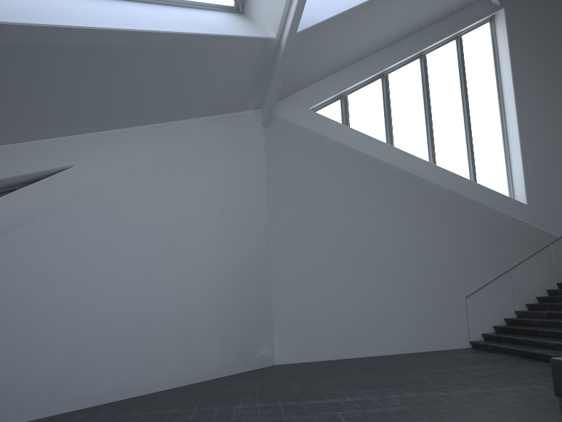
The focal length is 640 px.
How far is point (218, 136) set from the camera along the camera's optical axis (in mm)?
13682

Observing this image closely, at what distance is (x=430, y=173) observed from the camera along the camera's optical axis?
1685cm

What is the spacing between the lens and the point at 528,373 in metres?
10.8

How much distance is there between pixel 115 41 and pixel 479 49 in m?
12.6

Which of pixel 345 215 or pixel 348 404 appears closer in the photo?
pixel 348 404

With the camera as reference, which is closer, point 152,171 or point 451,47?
point 152,171

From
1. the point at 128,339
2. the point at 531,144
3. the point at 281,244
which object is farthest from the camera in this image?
the point at 531,144

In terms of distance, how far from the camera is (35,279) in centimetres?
915

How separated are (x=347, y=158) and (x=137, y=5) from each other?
7013 mm

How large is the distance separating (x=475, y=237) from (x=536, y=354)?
4.85 meters

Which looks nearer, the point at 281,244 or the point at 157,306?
the point at 157,306

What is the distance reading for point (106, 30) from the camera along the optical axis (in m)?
9.33

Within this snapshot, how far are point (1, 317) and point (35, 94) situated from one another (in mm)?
3061

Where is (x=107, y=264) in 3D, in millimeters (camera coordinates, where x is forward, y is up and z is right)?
(10400, -854, -2774)

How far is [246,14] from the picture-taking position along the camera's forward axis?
13908 mm

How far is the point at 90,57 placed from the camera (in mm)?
9443

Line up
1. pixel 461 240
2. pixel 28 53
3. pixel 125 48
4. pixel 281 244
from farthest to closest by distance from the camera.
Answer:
1. pixel 461 240
2. pixel 281 244
3. pixel 125 48
4. pixel 28 53

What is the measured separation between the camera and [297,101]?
15.9m

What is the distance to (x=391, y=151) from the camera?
54.4ft

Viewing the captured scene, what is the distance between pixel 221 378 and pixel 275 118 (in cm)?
632

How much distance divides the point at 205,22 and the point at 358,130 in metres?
6.29

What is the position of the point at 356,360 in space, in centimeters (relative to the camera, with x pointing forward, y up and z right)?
(1472, -339, 172)

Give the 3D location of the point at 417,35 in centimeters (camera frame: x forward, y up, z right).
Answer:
(1740, 482, 375)
